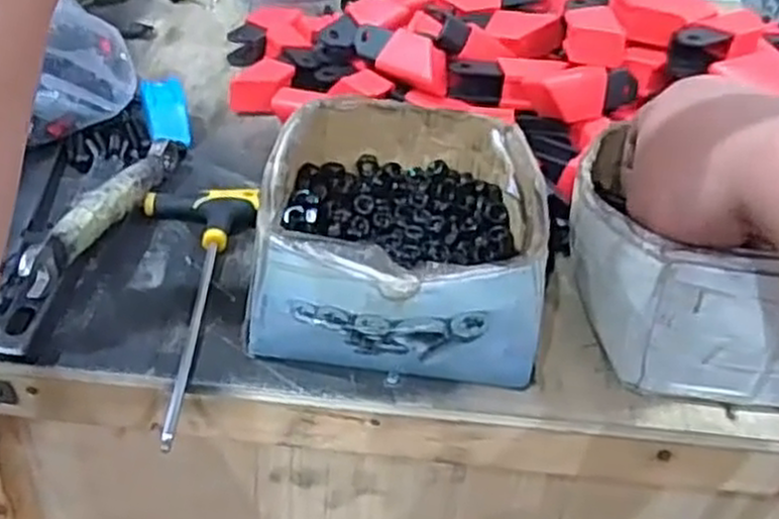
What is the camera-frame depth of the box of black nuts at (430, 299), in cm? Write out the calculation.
Opposite edges: (256, 220), (548, 257)
True size across the line of sight ≈ 15.6 cm
Size in the image = sqrt((548 - 256)^2 + (257 - 220)^2) = 294 px
Focal length ≈ 790 px
Depth = focal length * true size / size in the image = 790 * 15.6 / 294 = 41.9 cm
